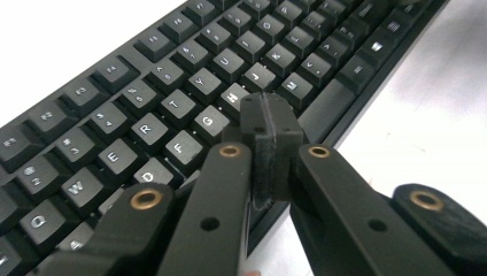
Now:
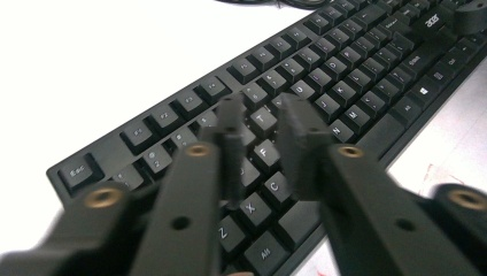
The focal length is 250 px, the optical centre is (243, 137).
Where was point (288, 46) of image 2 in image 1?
[211, 7]
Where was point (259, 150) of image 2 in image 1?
[172, 145]
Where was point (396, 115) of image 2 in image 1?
[345, 80]
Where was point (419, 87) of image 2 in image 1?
[371, 43]
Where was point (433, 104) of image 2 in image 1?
[388, 61]
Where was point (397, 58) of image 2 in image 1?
[346, 8]
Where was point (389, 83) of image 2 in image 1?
[336, 41]
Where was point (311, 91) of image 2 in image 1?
[240, 61]
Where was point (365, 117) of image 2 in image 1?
[307, 87]
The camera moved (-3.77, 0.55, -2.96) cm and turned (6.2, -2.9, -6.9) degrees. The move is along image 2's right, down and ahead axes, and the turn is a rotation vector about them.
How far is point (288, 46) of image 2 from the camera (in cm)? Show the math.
Match in image 1: (211, 7)
Lens distortion: small
Corrected for the turn = (211, 7) rotated by (-6.2, 2.9, 6.9) degrees = (238, 38)
Parallax in x = 238 - 288 = -50 px
Pixels from centre = 238 - 243 = -5 px
Depth = (focal length * move right - pixels from centre * move ahead) / parallax = (250 * (-3.77) - (-5) * (-2.96)) / (-50) = (-942.5 - 14.8) / (-50) = -957.3 / (-50) = 19.1 cm
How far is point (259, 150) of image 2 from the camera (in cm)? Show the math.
Match in image 1: (172, 145)
Lens distortion: small
Corrected for the turn = (172, 145) rotated by (-6.2, 2.9, 6.9) degrees = (183, 164)
Parallax in x = 183 - 259 = -76 px
Pixels from centre = 183 - 243 = -60 px
Depth = (focal length * move right - pixels from centre * move ahead) / parallax = (250 * (-3.77) - (-60) * (-2.96)) / (-76) = (-942.5 - 177.6) / (-76) = -1120.1 / (-76) = 14.7 cm
